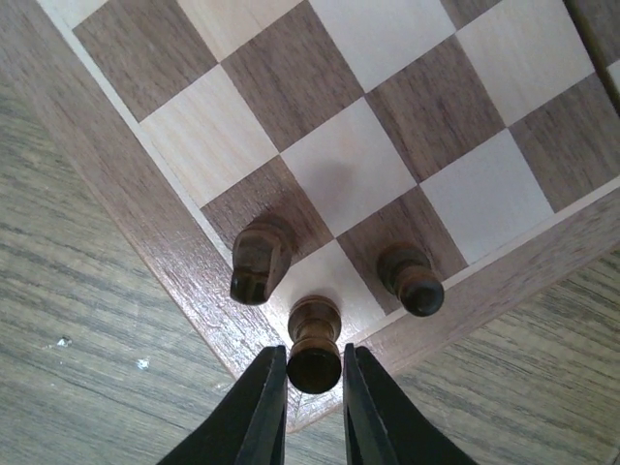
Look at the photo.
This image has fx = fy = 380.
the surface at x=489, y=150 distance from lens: 0.111 metres.
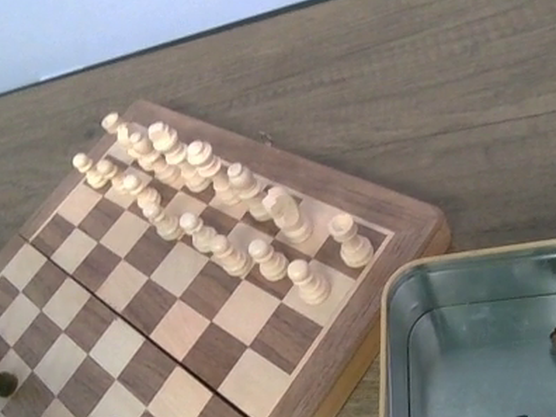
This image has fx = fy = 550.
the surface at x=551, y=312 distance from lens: 0.255 metres.
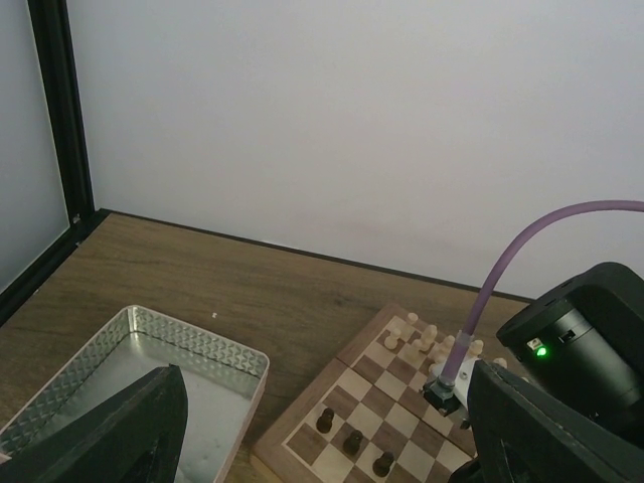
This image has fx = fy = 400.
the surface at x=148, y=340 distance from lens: 0.451 metres.
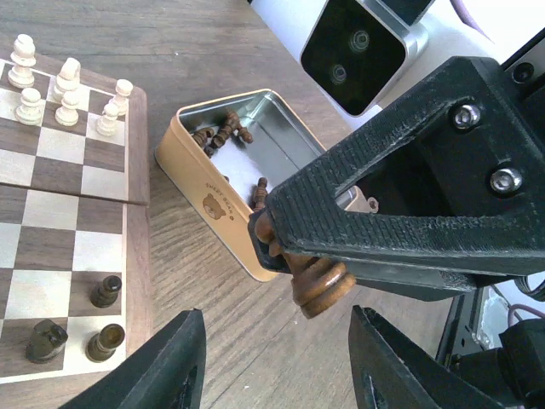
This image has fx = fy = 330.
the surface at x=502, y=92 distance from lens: 0.097 metres.
